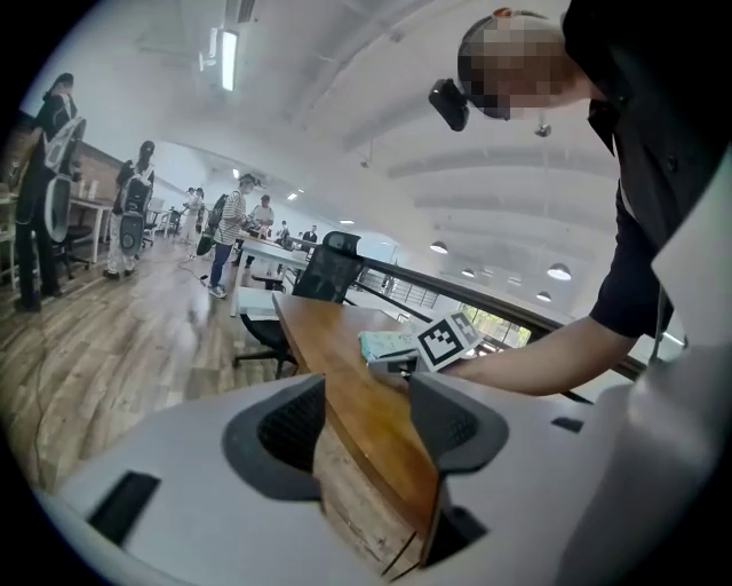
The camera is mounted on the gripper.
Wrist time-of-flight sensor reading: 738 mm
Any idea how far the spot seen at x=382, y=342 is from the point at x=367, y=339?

about 0.04 m

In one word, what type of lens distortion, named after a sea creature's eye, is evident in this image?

Fisheye

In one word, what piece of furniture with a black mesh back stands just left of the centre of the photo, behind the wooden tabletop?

Chair

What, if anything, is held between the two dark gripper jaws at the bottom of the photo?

The gripper jaws are open and are not holding anything.

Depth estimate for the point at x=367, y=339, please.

about 0.47 m

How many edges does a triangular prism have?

Nine edges

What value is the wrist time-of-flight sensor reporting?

738 mm

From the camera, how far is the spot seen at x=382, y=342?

about 0.47 m

